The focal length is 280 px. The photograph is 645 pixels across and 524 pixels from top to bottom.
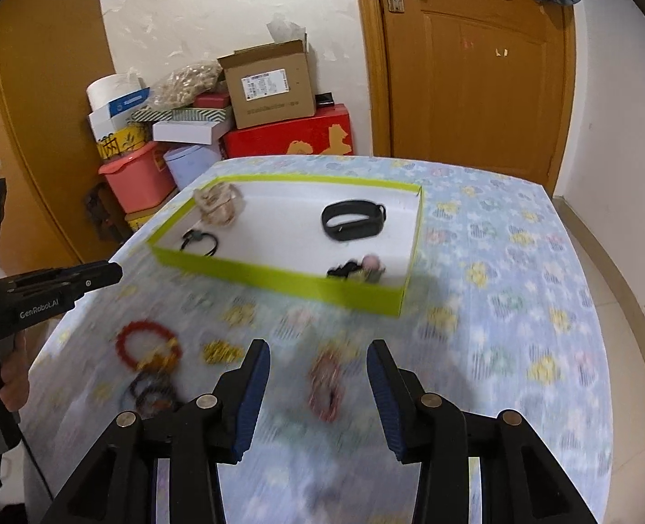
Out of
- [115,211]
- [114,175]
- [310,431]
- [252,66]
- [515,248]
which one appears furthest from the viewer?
[115,211]

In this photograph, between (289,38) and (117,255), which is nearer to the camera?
(117,255)

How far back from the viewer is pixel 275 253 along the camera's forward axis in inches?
10.88

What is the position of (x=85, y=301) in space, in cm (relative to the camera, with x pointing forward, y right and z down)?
(26.6, -30.9, 4.6)

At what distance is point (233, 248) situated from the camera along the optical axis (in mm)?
290

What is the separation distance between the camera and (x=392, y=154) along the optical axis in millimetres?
971

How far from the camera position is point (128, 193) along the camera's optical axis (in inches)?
29.89

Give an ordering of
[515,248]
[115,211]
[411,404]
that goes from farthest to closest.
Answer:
[115,211] → [515,248] → [411,404]

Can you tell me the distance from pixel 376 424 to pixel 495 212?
0.275 metres

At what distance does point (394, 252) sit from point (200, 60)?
989 mm

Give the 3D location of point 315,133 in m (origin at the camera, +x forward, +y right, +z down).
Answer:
(0.793, -0.020, -0.394)

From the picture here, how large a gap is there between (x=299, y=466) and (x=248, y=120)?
2.840 feet

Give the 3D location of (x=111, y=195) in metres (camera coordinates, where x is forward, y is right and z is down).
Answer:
(0.752, -0.730, -0.242)

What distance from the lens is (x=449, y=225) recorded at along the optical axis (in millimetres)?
278

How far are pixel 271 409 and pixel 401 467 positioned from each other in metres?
0.092

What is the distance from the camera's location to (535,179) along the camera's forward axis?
3.154 ft

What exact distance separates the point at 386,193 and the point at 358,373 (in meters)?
0.199

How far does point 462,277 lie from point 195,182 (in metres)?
0.453

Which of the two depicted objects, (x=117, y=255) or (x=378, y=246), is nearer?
(x=378, y=246)

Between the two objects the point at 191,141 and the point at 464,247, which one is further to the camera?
the point at 191,141

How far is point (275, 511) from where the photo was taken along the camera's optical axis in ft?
0.367

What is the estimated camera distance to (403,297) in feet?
0.660

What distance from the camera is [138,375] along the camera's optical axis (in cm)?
17.7
